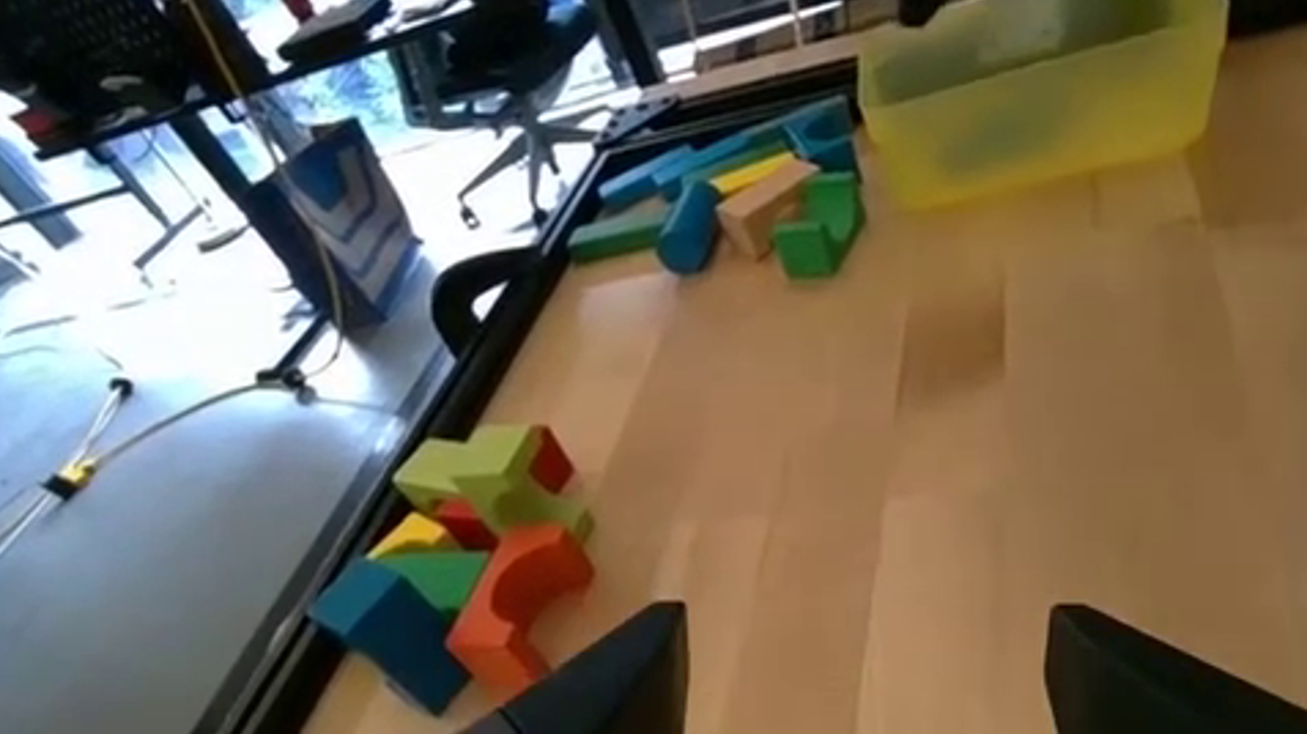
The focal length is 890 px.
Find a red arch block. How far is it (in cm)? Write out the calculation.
Location: (541, 568)
Edges: (482, 680), (566, 529)
Span in pixels = √((566 - 482)² + (680 - 529)²) = 173 px
Real span ≈ 6.8 cm
Distance from the camera = focal length · real span / span in pixels = 890 · 6.8 / 173 = 35.0 cm
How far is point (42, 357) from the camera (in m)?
3.463
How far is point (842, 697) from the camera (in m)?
0.304
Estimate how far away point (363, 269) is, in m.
2.754
